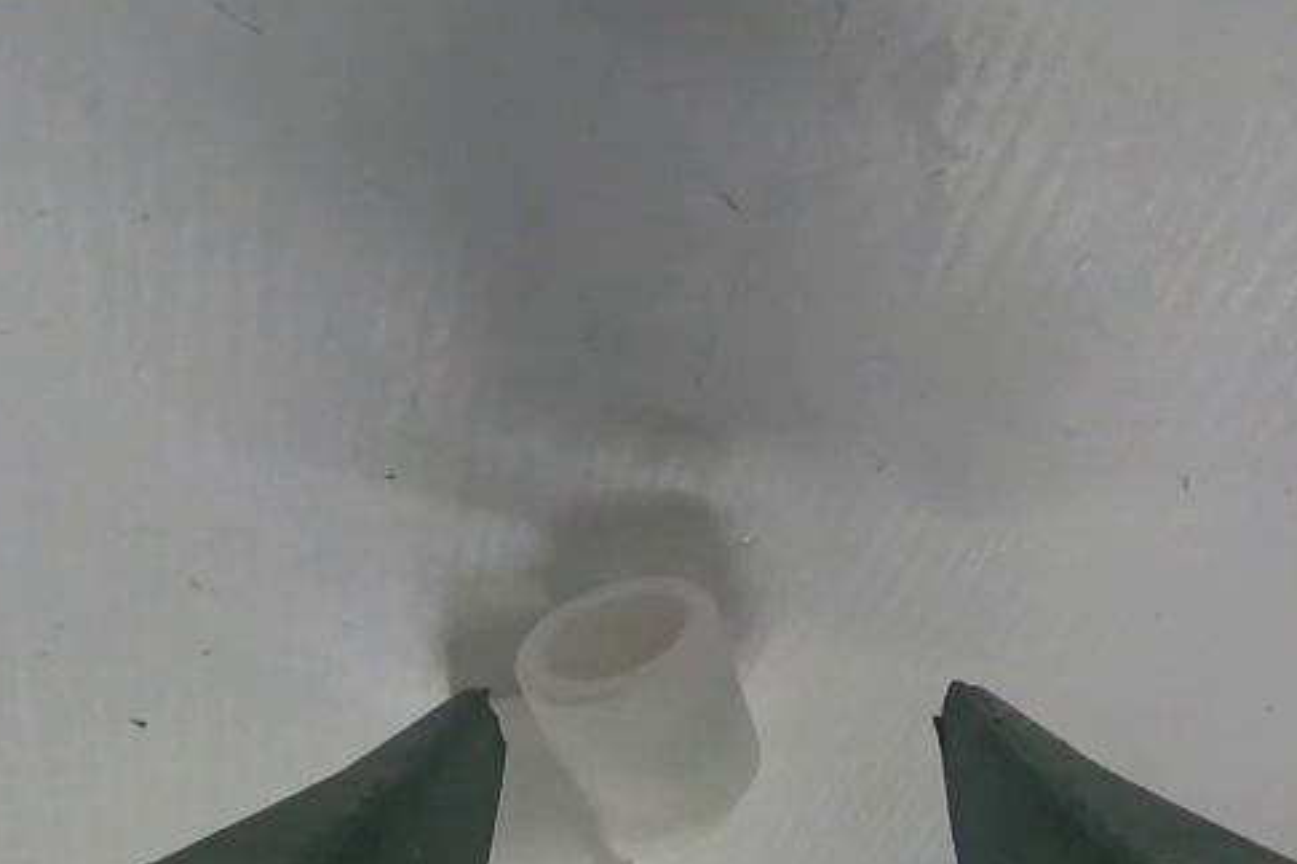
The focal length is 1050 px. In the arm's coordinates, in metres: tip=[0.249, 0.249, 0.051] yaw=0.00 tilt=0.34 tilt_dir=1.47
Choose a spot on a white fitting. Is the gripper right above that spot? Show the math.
White fitting: pixel (629, 675)
Going straight down, the gripper lands at: (718, 645)
Gap right in the picture ~ -0.013 m
Gap up in the picture ~ 0.000 m
Picture right, in the arm's axes = (cos(yaw), sin(yaw)) = (cos(0.00), sin(0.00)) = (1.000, 0.000)
Picture up, in the arm's axes = (-sin(yaw), cos(yaw)) = (0.000, 1.000)
Move = gap right * picture right + gap up * picture up = -0.013 * (1.000, 0.000) + 0.000 * (0.000, 1.000) = (-0.013, 0.000) m
New position = tip + move = (0.249, 0.249) + (-0.013, 0.000) = (0.236, 0.249) m
Distance to move = sqrt((-0.013)**2 + 0.000**2) = 0.013 m
Lined up (within 0.02 m)? 0.013 < 0.02, so yes
